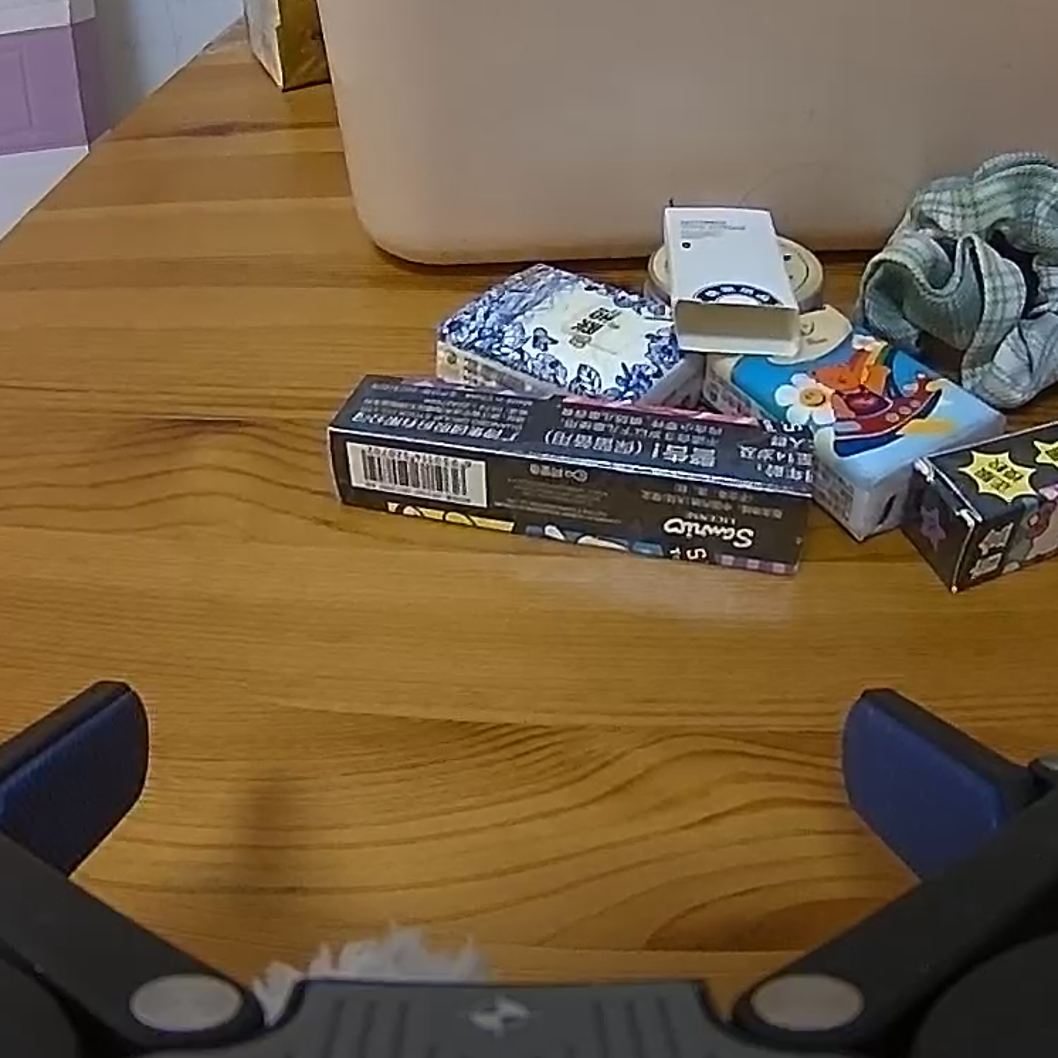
<question>If you stood facing the lens, would the blue-white patterned pack located at [569, 339] be on your right compared to the green checked scrunchie?</question>
<answer>Yes</answer>
<question>In a horizontally flipped print of this photo, which half, right or left, should you tell a friend to check for the green checked scrunchie?</question>
<answer>Left</answer>
